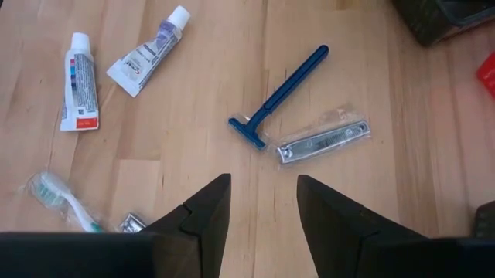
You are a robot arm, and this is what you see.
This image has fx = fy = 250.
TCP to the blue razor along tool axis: 11.8 cm
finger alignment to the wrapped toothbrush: left by 17.5 cm, then down by 7.4 cm
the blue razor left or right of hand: right
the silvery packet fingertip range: 11.0 cm
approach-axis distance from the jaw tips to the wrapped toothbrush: 9.7 cm
